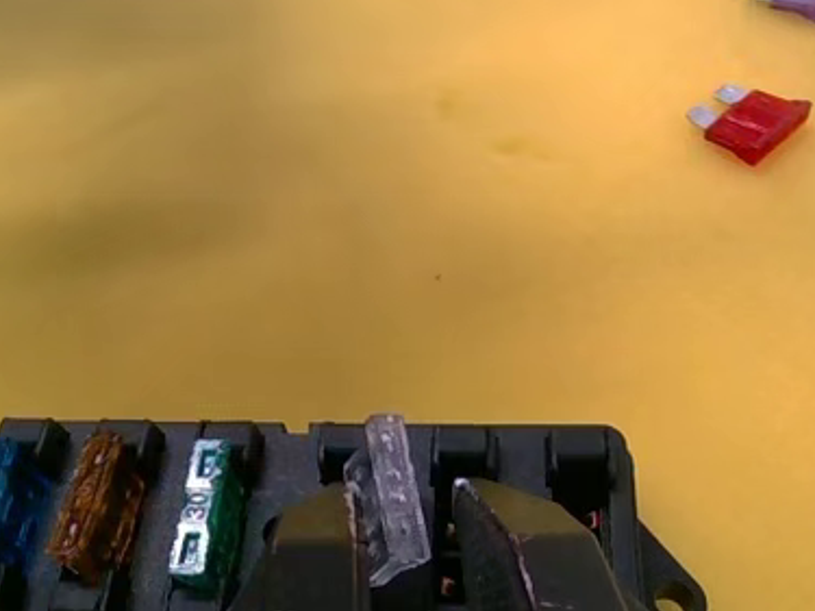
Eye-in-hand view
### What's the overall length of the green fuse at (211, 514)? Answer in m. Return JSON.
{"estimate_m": 0.021}

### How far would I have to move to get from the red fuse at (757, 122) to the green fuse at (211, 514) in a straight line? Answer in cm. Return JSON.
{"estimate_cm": 13.9}

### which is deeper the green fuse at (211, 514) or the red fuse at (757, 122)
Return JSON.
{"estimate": "red fuse"}

